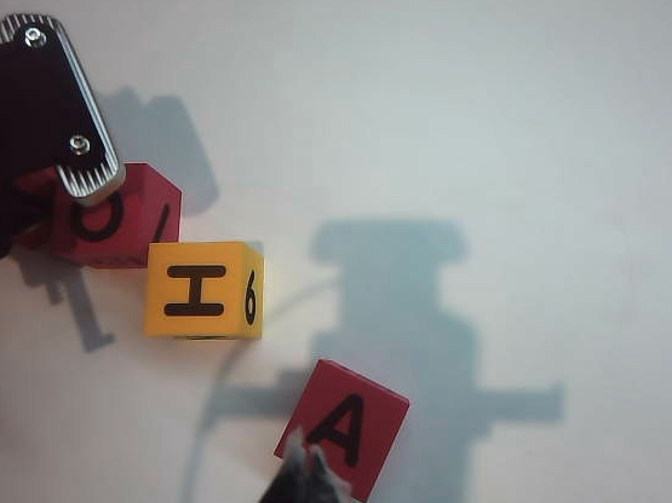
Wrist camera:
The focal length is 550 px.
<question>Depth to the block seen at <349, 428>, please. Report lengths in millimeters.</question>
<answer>about 269mm</answer>
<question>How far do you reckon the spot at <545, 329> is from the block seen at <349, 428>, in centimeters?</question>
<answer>about 13.1cm</answer>
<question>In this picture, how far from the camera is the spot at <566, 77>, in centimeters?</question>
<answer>about 34.4cm</answer>
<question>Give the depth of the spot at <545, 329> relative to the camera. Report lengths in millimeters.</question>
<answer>about 315mm</answer>
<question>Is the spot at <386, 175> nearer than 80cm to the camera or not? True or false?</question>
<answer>true</answer>
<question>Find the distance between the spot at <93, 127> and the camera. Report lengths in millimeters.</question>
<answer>about 213mm</answer>
